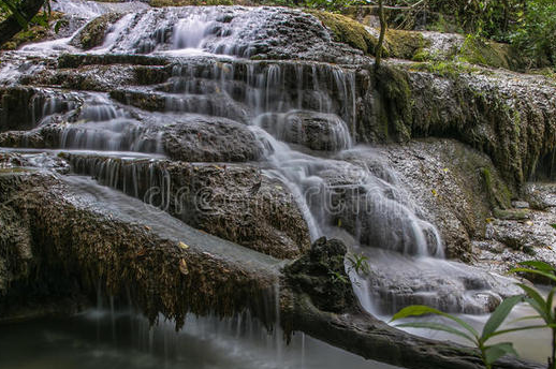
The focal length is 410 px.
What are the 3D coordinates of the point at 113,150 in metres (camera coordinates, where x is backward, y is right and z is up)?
(-4.74, -1.88, 0.39)

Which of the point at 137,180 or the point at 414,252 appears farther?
the point at 414,252

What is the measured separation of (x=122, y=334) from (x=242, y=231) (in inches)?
50.2

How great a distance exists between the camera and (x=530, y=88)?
7.03m

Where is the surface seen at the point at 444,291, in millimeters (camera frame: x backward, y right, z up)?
(-3931, 1638, -1047)

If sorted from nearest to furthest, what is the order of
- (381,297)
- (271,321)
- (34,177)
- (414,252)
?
(271,321) → (34,177) → (381,297) → (414,252)

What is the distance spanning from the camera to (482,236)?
562 cm

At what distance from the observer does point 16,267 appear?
119 inches

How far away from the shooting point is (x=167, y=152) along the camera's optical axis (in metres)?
4.53

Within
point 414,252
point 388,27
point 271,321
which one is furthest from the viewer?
point 388,27

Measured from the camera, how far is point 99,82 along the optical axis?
19.2ft

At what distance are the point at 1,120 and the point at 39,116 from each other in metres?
0.45

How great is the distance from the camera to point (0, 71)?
667 centimetres

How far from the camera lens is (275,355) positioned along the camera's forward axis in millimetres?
3042

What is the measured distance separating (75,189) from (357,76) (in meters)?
4.36

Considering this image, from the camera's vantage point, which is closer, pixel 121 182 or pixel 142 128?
pixel 121 182

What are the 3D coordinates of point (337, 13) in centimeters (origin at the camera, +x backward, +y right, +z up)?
(-941, 138, 396)

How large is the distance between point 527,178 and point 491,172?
41.0 inches

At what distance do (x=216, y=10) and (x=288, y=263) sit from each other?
25.0ft

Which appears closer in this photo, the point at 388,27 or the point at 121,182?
the point at 121,182

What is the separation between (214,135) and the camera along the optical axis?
4.69 metres

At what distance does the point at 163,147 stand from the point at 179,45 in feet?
14.7

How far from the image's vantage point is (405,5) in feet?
38.0
